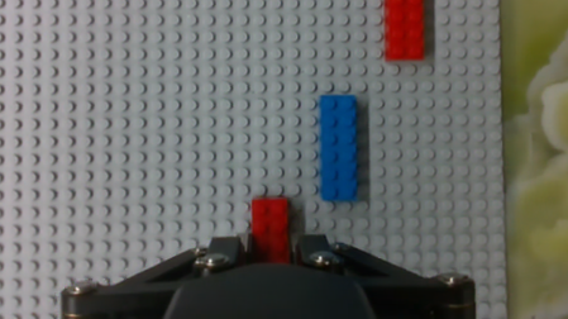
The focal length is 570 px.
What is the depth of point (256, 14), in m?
0.267
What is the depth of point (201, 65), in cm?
26.4
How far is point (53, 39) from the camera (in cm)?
26.0
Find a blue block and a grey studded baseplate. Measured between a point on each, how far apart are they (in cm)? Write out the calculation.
Blue block: at (337, 105), depth: about 25.8 cm
Grey studded baseplate: at (127, 8), depth: about 26.4 cm
Offset in the image plane: about 10.6 cm
Depth offset = 26.4 - 25.8 = 0.6 cm
Distance = sqrt(offset in the image plane^2 + depth offset^2) = sqrt(10.6^2 + 0.6^2) = 10.6 cm
